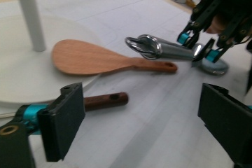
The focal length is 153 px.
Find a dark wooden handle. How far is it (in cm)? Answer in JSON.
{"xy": [105, 100], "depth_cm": 20.1}
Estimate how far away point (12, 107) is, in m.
0.179
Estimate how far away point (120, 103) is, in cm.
21.0
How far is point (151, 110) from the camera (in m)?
0.227
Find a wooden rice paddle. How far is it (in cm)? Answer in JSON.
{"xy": [90, 57], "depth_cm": 24.0}
